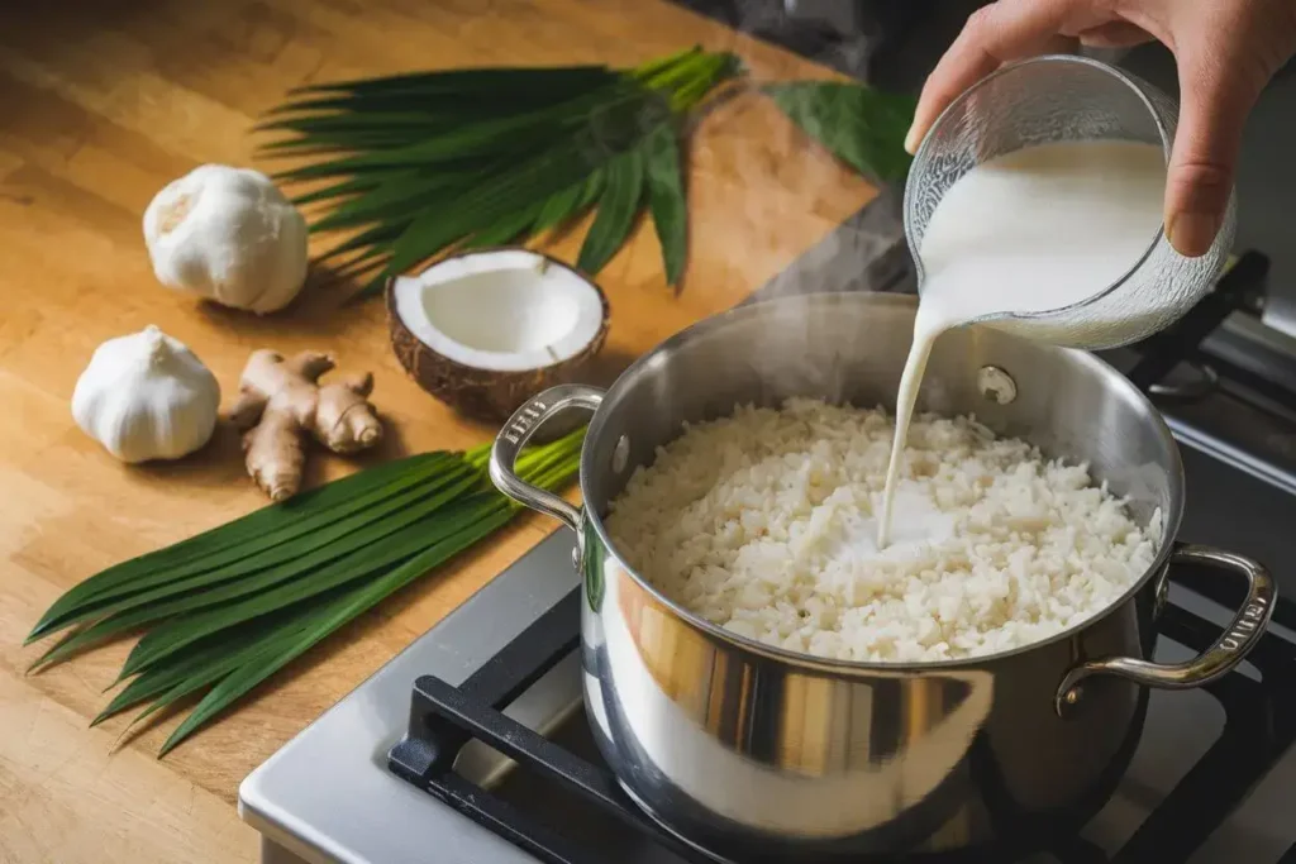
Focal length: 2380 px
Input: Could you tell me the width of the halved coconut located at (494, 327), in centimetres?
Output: 10.9 cm wide.
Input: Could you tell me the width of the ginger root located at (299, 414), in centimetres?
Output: 7.0 cm wide.
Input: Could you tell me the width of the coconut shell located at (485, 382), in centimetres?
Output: 9.5 cm wide.
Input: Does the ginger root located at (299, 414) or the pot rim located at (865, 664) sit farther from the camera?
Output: The ginger root is further away.
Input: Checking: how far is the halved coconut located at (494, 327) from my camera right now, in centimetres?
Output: Roughly 123.9 cm from the viewpoint.
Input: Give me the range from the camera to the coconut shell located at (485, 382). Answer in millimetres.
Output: 1169 mm or so.
